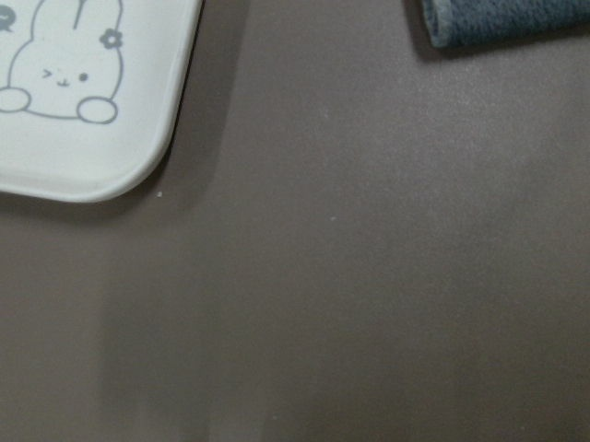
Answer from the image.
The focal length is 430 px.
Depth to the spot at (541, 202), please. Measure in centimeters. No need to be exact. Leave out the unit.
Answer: 16
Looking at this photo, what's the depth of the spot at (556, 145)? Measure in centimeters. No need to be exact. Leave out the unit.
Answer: 16
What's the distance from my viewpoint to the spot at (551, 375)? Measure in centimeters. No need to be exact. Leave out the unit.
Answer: 15
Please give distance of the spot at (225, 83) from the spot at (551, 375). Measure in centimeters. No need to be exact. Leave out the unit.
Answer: 17
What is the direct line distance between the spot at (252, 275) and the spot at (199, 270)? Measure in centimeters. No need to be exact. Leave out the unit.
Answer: 2
